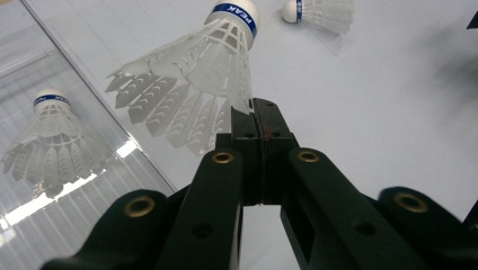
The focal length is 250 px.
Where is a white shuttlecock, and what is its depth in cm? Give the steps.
Position in the image: (326, 14)
Edge pixels: (282, 16), (352, 16)
Apparent span = 352 - 282 = 70 px
Physical span: about 8.0 cm
Depth = focal length * physical span / apparent span = 250 * 8.0 / 70 = 28.6 cm
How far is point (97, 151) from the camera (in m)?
0.222
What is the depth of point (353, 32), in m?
0.321
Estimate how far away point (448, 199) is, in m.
0.266
